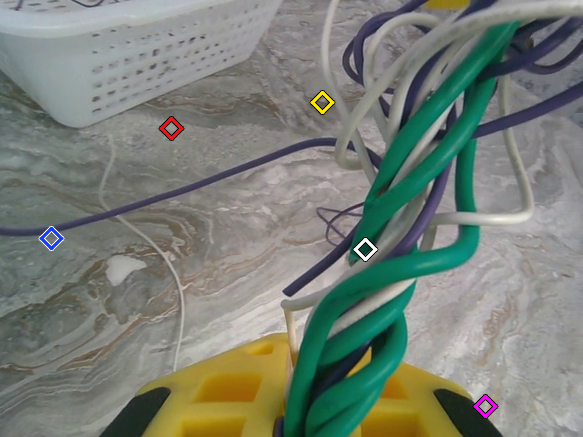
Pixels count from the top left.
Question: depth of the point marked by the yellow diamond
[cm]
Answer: 36.2

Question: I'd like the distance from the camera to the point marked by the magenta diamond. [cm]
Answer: 23.0

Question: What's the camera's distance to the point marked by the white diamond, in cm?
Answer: 6.2

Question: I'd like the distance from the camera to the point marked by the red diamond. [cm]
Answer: 28.5

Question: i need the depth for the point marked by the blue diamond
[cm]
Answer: 21.0

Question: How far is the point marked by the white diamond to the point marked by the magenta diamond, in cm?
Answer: 23.3

